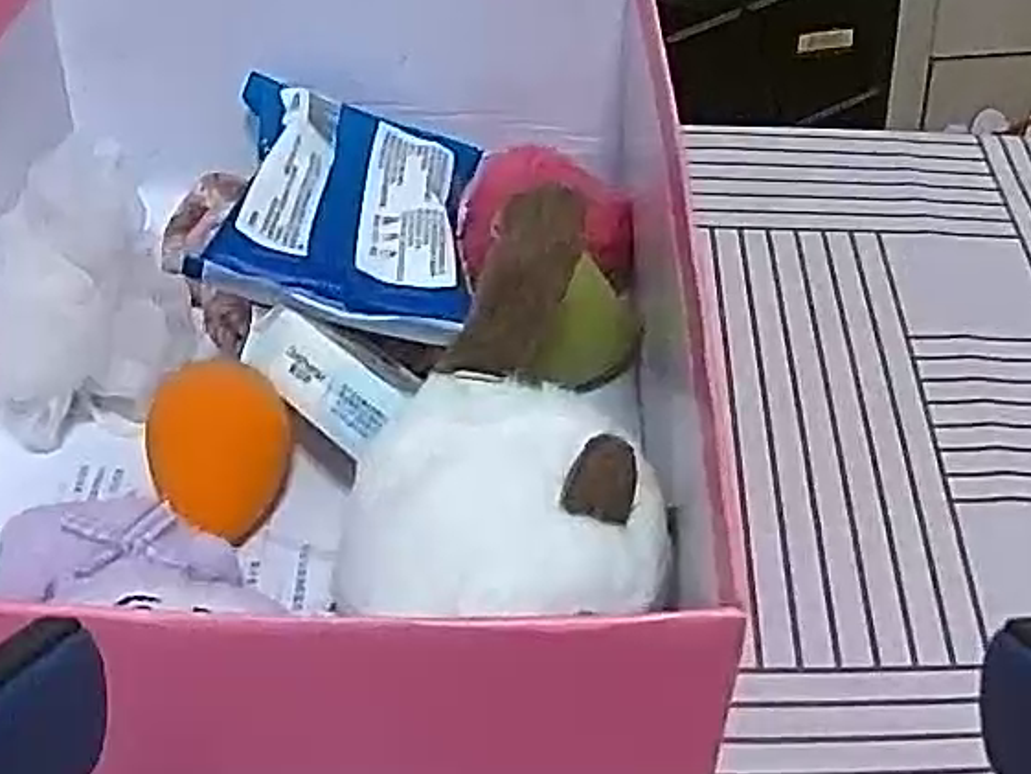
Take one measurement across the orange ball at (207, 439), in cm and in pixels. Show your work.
Physical span: about 3.9 cm
Opposite edges: (148, 415), (287, 473)
Apparent span = sqrt((287 - 148)^2 + (473 - 415)^2) = 151 px
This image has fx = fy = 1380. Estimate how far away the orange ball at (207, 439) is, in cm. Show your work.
Depth = focal length * physical span / apparent span = 1380 * 3.9 / 151 = 35.6 cm
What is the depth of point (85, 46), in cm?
44.2
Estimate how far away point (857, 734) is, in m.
0.308
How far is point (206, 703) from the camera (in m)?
0.212
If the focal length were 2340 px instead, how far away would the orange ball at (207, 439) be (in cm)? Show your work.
Depth = focal length * physical span / apparent span = 2340 * 3.9 / 151 = 60.4 cm
